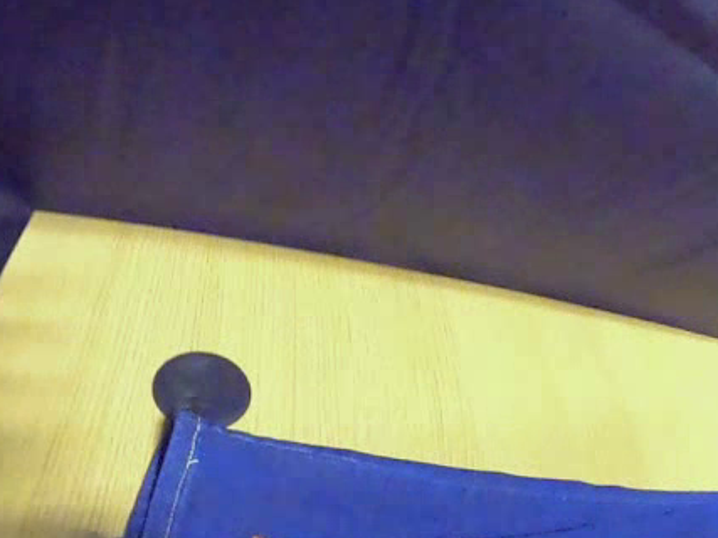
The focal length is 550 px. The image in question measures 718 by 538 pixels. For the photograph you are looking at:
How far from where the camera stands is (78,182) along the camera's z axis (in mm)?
323

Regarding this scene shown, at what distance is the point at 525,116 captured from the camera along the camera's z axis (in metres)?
0.28

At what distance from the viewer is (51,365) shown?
0.28 metres

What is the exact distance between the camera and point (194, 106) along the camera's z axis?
0.874 feet

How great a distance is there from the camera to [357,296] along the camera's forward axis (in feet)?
1.38

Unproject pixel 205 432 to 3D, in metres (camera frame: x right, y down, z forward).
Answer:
(-0.083, 0.107, 0.286)

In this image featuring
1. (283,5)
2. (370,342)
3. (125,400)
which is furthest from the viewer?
(370,342)

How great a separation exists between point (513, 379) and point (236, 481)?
0.24 meters

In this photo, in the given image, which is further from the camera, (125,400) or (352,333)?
(352,333)

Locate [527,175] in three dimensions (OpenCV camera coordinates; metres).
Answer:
(0.110, -0.065, 0.327)

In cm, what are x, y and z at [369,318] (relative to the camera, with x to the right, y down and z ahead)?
(0.8, 4.1, 41.0)

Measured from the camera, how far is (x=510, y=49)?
0.24 metres

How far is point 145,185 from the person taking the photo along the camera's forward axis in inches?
13.10

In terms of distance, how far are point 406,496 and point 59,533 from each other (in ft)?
0.66

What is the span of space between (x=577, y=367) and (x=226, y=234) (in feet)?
1.09

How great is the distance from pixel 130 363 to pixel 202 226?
133 millimetres

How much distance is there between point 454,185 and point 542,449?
220mm

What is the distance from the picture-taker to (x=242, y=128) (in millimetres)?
287

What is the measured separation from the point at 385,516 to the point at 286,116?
0.839 feet

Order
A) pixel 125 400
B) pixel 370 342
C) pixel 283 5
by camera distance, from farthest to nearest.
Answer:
pixel 370 342, pixel 125 400, pixel 283 5

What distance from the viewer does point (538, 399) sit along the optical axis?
1.350ft

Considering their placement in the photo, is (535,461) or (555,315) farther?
(555,315)
